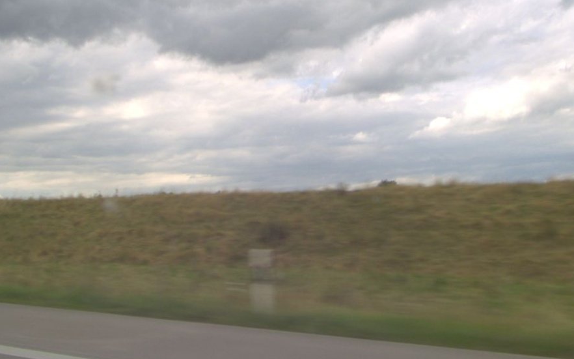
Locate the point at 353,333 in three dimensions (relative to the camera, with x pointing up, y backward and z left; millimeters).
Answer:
(-1913, -8204, -855)

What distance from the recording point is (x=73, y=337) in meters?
8.07

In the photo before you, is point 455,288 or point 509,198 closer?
point 455,288

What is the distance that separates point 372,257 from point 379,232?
238 cm

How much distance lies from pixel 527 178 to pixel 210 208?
17209 millimetres

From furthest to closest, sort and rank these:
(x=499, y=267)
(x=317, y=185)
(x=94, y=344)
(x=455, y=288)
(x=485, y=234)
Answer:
(x=317, y=185) → (x=485, y=234) → (x=499, y=267) → (x=455, y=288) → (x=94, y=344)

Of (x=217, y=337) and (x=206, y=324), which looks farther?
(x=206, y=324)

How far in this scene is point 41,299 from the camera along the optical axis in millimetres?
11502

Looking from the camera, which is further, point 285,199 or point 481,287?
point 285,199

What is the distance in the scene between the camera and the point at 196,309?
969 centimetres

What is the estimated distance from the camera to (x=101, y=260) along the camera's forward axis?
111 feet

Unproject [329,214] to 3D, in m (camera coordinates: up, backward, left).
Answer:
(-1.73, -33.40, -2.21)

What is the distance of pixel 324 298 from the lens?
1871cm

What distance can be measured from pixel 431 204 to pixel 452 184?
2602mm

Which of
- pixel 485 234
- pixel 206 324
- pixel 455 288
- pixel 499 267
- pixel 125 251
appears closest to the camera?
pixel 206 324

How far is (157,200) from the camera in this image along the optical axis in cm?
4051

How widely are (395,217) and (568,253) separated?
8.36 metres

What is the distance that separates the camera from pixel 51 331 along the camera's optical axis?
8.53 metres

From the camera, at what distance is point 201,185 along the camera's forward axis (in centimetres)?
3948

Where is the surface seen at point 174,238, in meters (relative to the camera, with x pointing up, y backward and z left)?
(-3.12, -34.54, 6.14)

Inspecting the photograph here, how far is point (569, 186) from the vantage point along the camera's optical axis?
30196 millimetres

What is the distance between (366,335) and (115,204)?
35920 millimetres

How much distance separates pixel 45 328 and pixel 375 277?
1667 cm
